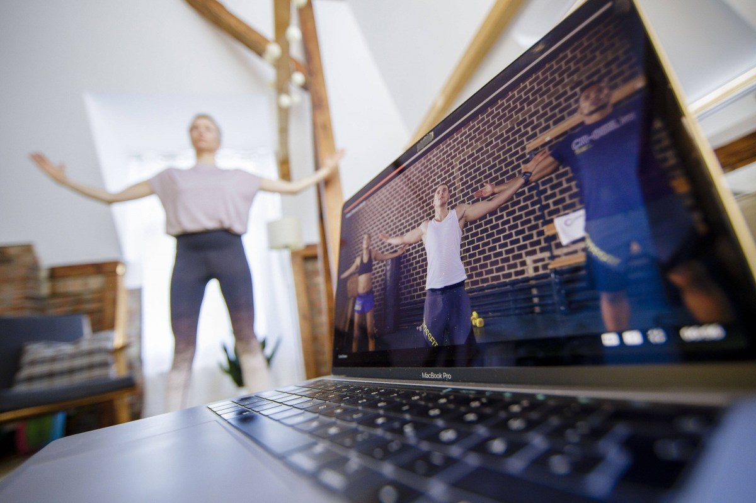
Question: Judge whether the laptop keyboard lies more than 0.08 m away from the camera.
Answer: yes

Question: Judge whether the spot at pixel x=652, y=206 lies more than 0.38 m away from the camera.
Answer: no

Question: Judge whether the spot at pixel x=588, y=198 lies more than 0.6 m away from the camera.
Answer: no

Question: Judge whether the spot at pixel x=639, y=279 lies more than 0.1 m away from the camera.
Answer: yes

Question: Judge whether the spot at pixel x=600, y=91 lies more than 0.37 m away from the camera.
Answer: no

